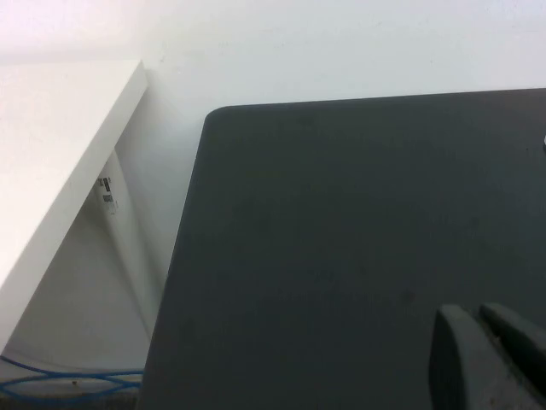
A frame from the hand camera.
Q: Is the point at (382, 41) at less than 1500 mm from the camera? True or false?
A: true
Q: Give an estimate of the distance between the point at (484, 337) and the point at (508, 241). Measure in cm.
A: approx. 38.5 cm
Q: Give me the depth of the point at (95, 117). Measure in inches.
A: approx. 20.3 in
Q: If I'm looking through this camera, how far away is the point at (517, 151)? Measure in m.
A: approx. 0.544 m
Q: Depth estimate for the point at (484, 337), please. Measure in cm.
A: approx. 9.5 cm
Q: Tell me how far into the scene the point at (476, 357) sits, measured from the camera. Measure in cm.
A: approx. 8.8 cm
